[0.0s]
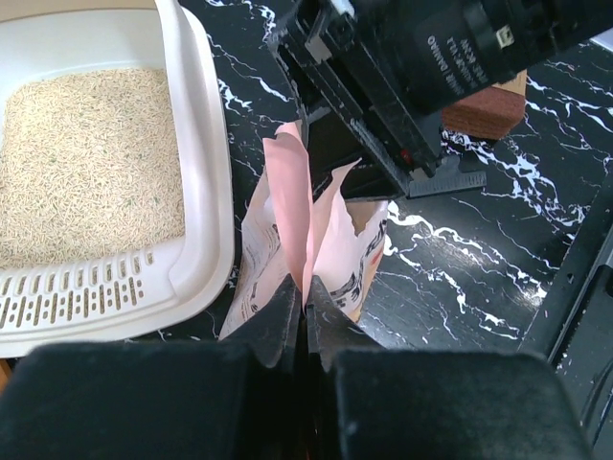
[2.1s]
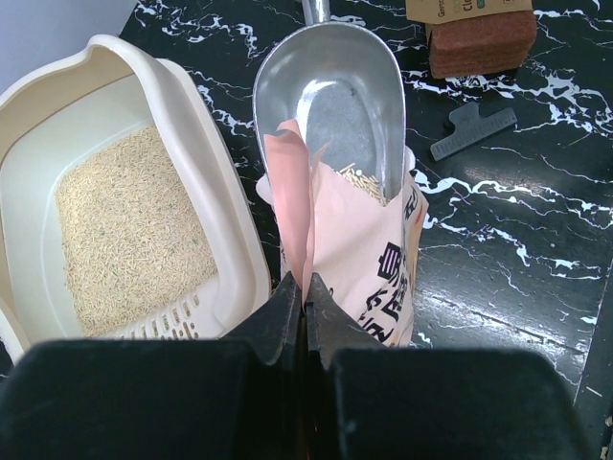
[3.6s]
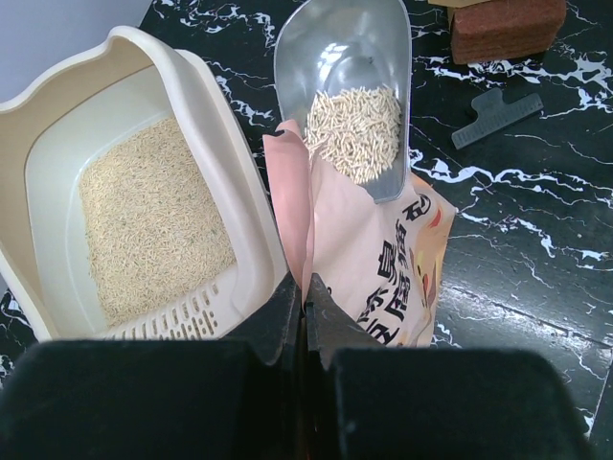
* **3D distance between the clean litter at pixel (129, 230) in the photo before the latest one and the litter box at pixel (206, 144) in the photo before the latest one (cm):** 16.9
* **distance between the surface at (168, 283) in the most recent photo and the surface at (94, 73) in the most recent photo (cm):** 25.0
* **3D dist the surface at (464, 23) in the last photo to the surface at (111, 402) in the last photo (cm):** 45.7
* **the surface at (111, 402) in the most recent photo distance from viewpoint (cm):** 3.1
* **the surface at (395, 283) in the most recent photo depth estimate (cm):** 19.4
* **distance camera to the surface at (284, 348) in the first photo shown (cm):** 7.5
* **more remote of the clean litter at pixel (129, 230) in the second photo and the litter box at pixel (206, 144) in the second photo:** clean litter
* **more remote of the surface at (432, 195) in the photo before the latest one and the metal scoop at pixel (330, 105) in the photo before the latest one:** surface at (432, 195) in the photo before the latest one
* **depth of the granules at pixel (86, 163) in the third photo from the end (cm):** 42.2
